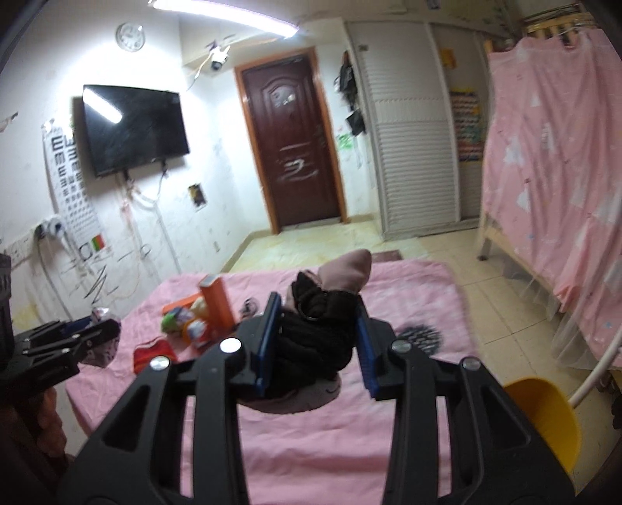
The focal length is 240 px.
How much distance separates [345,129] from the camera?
229.7 centimetres

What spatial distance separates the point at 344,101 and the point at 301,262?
1.69 m

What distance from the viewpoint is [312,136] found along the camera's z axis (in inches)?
98.00

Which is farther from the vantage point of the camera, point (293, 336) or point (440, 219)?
point (440, 219)

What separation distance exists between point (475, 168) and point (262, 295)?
2.29 metres

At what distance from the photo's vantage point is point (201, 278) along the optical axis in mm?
456

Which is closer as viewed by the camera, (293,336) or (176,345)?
(293,336)

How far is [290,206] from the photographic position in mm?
2798

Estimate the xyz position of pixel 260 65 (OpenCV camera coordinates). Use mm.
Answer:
(-608, -2005, 2064)

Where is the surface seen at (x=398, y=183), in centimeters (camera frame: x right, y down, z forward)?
(71.5, -53.0, 192.2)

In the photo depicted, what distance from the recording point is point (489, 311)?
1.07 metres

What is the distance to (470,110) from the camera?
1.59 metres

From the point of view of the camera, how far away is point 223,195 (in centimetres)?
232.1

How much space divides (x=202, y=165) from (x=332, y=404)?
7.339 feet

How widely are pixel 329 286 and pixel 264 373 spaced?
5.2cm

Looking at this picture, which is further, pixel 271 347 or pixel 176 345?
pixel 176 345

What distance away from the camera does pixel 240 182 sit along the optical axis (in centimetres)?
263.4
